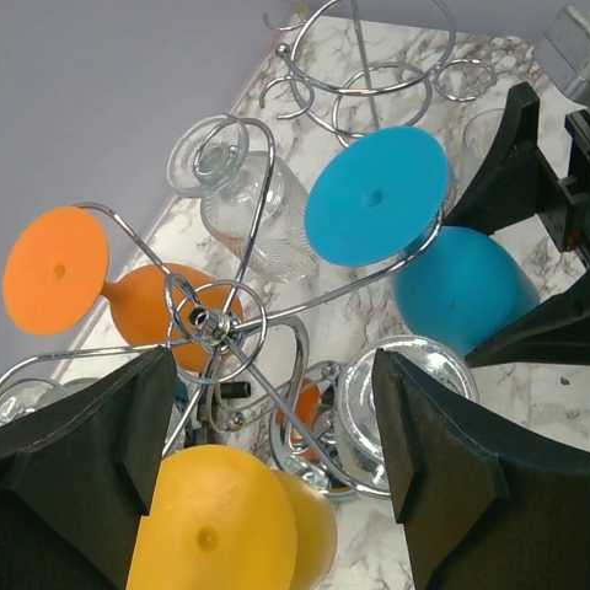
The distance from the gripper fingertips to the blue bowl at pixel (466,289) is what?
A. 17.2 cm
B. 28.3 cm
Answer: A. 17.2 cm
